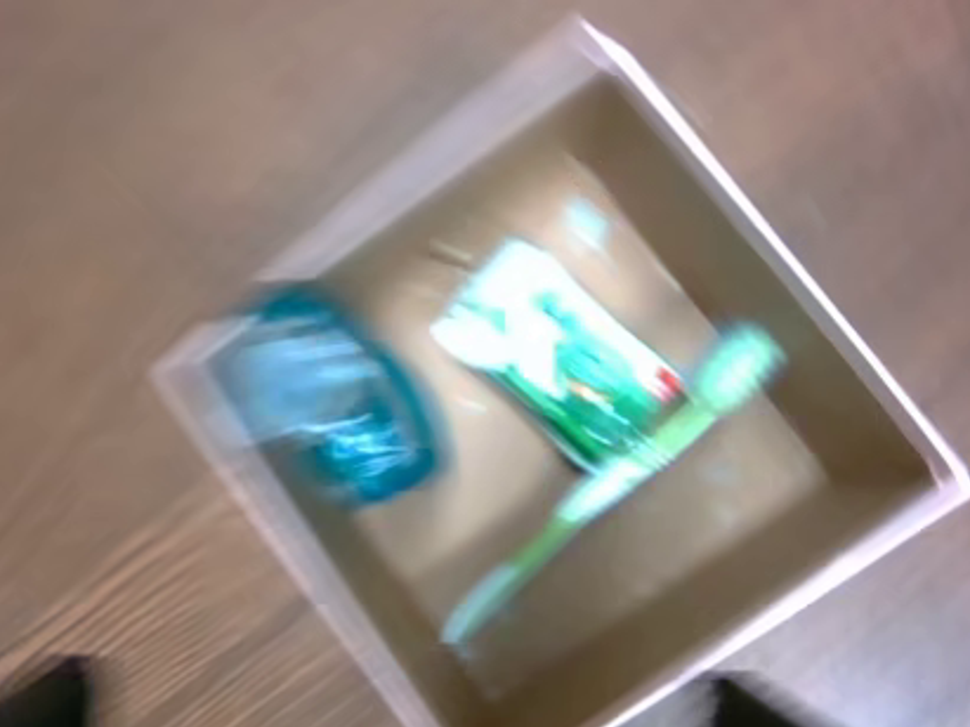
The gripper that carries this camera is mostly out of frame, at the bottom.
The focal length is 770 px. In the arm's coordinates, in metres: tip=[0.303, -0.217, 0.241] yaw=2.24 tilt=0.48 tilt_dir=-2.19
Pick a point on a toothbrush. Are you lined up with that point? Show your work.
Toothbrush: pixel (739, 364)
Going straight down, the gripper lands at: (475, 504)
Offset right in the picture ≈ 0.110 m
Offset up in the picture ≈ 0.061 m
Picture right, in the arm's axes = (cos(yaw), sin(yaw)) = (cos(2.24), sin(2.24)) = (-0.620, 0.784)
Picture up, in the arm's axes = (-sin(yaw), cos(yaw)) = (-0.784, -0.620)
Move = offset right · picture right + offset up · picture up = 0.110 · (-0.620, 0.784) + 0.061 · (-0.784, -0.620) = (-0.116, 0.048) m
Goal = tip + move = (0.303, -0.217) + (-0.116, 0.048) = (0.187, -0.169) m
Length of the move = √((-0.116)² + 0.048²) = 0.126 m
Lined up (within 0.02 m)? 0.126 ≥ 0.02, so no
